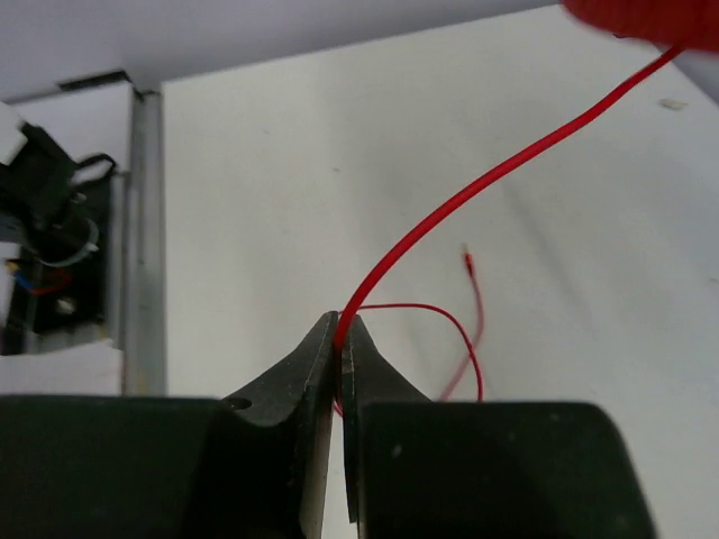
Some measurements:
- What is the distance between the camera and pixel (x=457, y=254)? Reply in plain English.
- The estimated depth of pixel (x=457, y=254) from the camera is 45.2 cm.
- From the camera's point of view, is the metal rail at (x=144, y=225) more than 40 cm away?
- Yes
- Compare the depth of pixel (x=199, y=257) and pixel (x=488, y=329). Which is farther? Reply in plain English.
- Of pixel (x=199, y=257) and pixel (x=488, y=329), the more remote from the camera is pixel (x=199, y=257).
- Is it the case that pixel (x=355, y=275) is closer to the camera than pixel (x=474, y=158)?
- Yes
- Pick the nearer of pixel (x=291, y=282) and pixel (x=383, y=112). Reply in plain English.
- Looking at pixel (x=291, y=282) and pixel (x=383, y=112), what sits nearer the lens is pixel (x=291, y=282).
- distance from the metal rail at (x=144, y=225) to pixel (x=355, y=275)? Reply in plain English.
- The distance from the metal rail at (x=144, y=225) to pixel (x=355, y=275) is 26.1 cm.
